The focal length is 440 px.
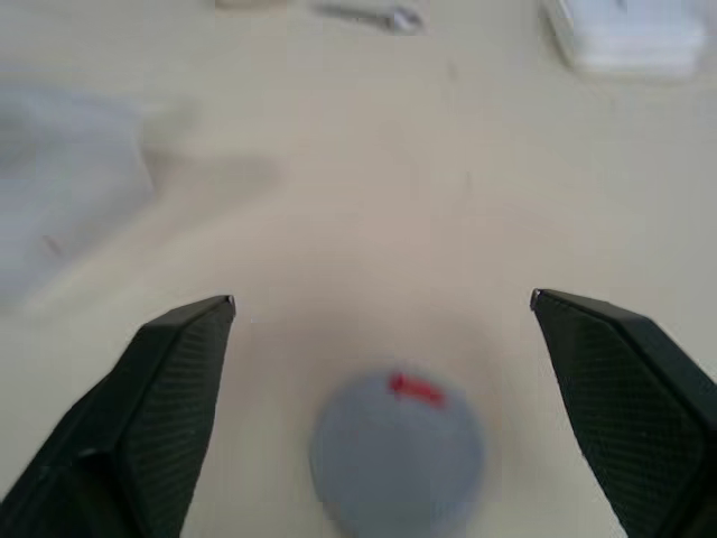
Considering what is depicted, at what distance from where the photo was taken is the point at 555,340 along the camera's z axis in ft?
0.30

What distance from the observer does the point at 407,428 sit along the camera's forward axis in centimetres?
13.5

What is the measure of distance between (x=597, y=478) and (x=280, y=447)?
0.08m

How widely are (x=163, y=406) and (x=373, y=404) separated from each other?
0.286ft

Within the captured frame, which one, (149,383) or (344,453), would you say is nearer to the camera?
(149,383)

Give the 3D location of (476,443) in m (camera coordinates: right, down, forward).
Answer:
(0.037, 0.052, 0.127)

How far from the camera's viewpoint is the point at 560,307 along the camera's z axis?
3.55 inches

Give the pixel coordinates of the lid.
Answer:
[398, 452]

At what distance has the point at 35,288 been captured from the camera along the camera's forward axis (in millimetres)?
194

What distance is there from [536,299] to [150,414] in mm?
82

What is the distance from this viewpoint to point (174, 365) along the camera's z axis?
0.07 metres

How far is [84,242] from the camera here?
21.6 cm

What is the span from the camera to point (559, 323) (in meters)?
0.09

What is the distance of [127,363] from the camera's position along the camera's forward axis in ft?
0.22

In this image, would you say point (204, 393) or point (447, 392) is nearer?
point (204, 393)

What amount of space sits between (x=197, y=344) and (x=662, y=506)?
0.08 metres

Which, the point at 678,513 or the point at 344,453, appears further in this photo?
the point at 344,453

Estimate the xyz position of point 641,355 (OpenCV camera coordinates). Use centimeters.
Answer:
(4.4, 1.4, 6.6)
